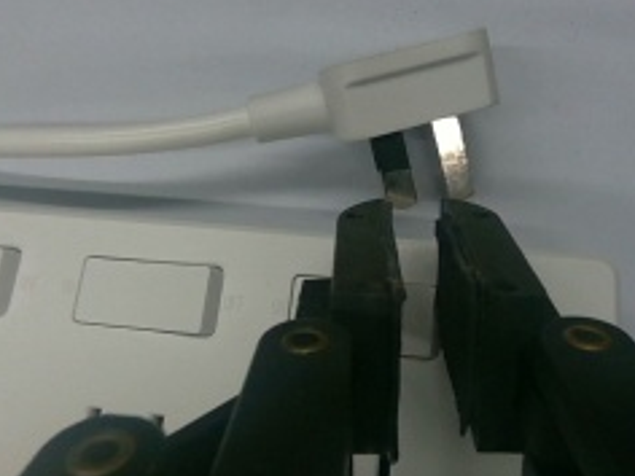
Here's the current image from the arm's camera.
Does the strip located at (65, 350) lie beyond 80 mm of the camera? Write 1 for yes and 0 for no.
1
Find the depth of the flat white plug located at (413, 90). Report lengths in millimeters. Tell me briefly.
Somewhere near 113 mm.
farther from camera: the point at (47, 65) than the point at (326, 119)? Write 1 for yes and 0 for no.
1
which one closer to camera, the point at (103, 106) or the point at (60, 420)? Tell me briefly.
I'd say the point at (60, 420).
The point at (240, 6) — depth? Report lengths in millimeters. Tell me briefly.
Estimated at 163 mm.
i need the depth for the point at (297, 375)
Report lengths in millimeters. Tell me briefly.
65 mm or so.
